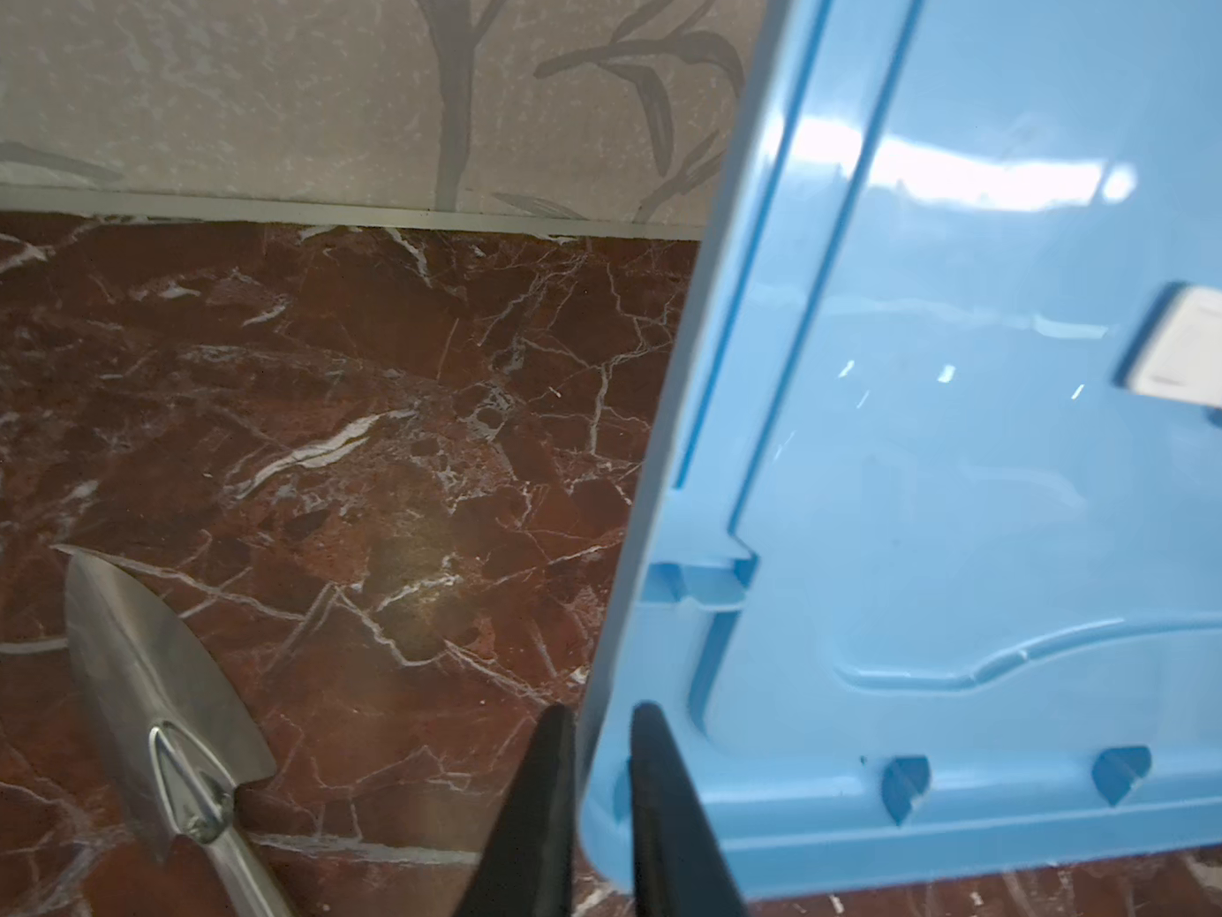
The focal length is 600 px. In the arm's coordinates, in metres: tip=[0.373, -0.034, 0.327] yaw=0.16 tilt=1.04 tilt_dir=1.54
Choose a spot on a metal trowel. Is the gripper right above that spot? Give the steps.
Metal trowel: at (163, 699)
Where the gripper would land: (598, 743)
Gap right in the picture ≈ -0.146 m
Gap up in the picture ≈ 0.035 m
Picture right, in the arm's axes = (cos(yaw), sin(yaw)) = (cos(0.16), sin(0.16)) = (0.987, 0.159)
Picture up, in the arm's axes = (-sin(yaw), cos(yaw)) = (-0.159, 0.987)
Move = gap right × picture right + gap up × picture up = -0.146 × (0.987, 0.159) + 0.035 × (-0.159, 0.987) = (-0.150, 0.011) m
Goal = tip + move = (0.373, -0.034) + (-0.150, 0.011) = (0.223, -0.023) m
Distance to move = √((-0.150)² + 0.011²) = 0.150 m
Lined up (within 0.02 m)? 0.150 ≥ 0.02, so no
